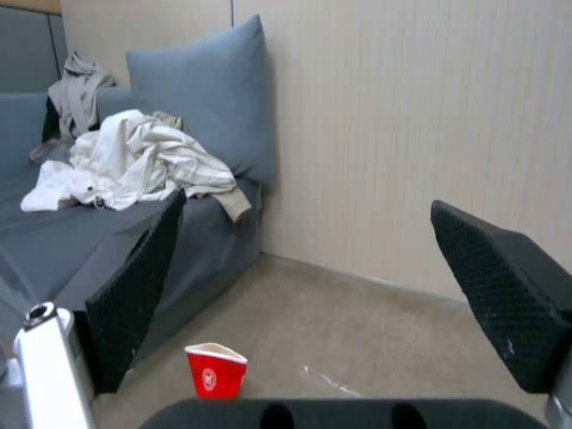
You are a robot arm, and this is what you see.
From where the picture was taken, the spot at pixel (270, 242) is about forty-nine inches away.
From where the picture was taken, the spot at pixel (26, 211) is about thirty-three inches away.
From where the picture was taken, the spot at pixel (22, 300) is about twenty-four inches away.
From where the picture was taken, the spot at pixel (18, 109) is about fifty-six inches away.
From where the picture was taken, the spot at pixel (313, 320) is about thirty-six inches away.
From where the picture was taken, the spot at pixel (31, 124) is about fifty-seven inches away.
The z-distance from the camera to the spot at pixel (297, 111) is forty-two inches.
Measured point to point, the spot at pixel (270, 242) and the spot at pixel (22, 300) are thirty-two inches apart.
